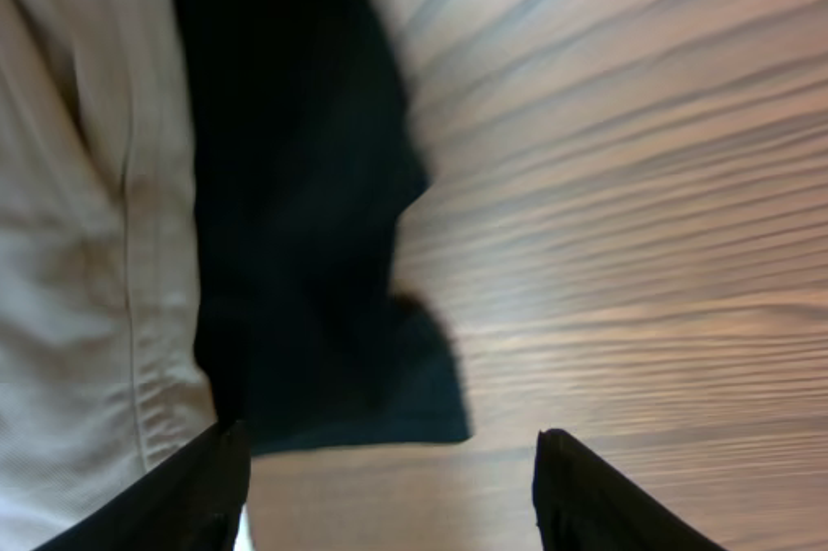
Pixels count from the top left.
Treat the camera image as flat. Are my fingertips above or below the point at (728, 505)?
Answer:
above
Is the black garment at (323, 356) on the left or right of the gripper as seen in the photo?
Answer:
left
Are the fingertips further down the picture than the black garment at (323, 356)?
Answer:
yes
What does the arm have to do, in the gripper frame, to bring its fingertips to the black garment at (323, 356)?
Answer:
2.8cm to the left; 5.0cm down; 9.6cm forward
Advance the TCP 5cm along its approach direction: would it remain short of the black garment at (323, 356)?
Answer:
yes
